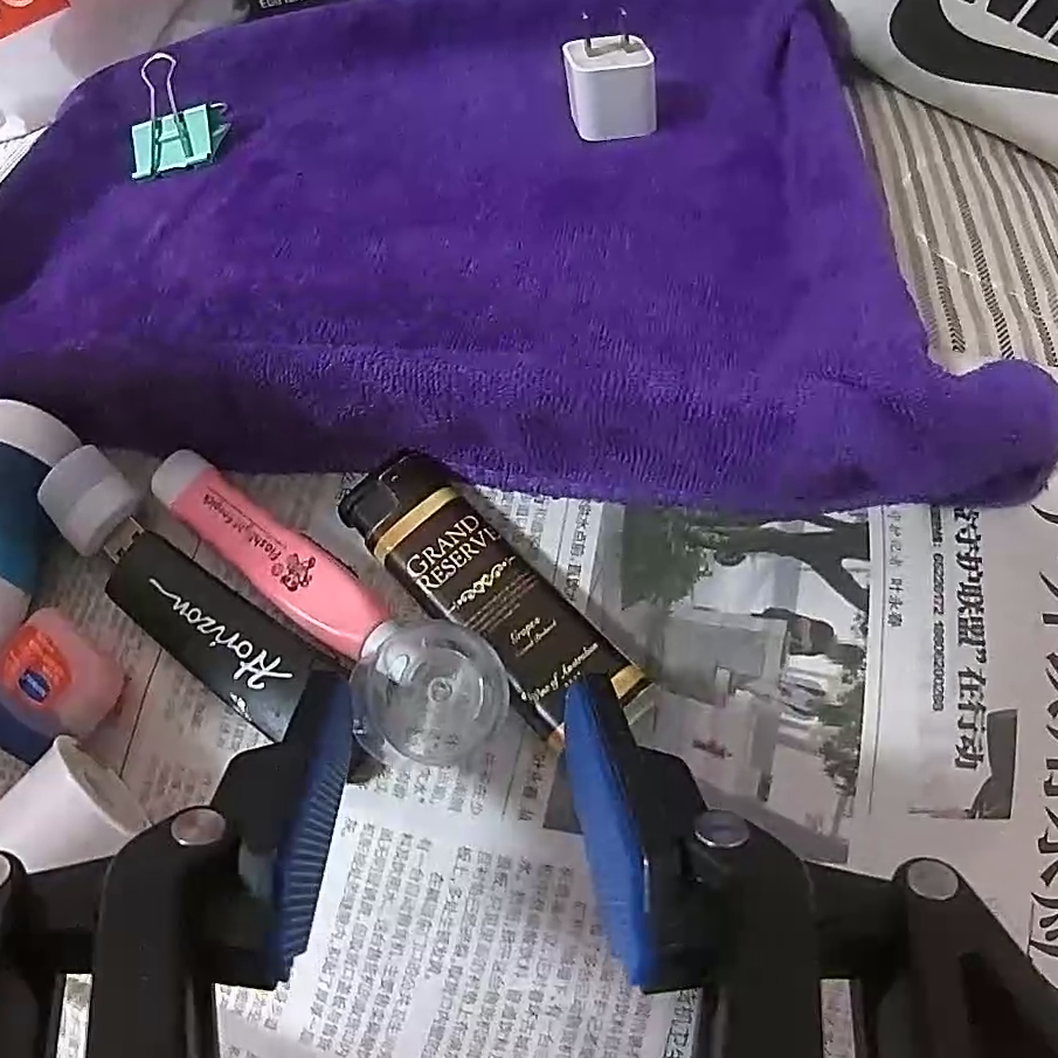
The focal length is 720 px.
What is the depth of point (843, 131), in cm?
15.3
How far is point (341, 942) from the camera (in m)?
0.123
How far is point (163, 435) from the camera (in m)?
0.181
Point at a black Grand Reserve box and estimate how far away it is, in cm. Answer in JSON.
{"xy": [492, 597], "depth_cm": 14.3}
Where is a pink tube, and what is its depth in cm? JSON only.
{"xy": [269, 567], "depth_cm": 15.5}
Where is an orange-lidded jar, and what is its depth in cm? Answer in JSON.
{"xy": [41, 682], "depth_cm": 14.6}
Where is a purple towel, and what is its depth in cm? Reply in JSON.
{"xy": [443, 240], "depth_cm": 20.5}
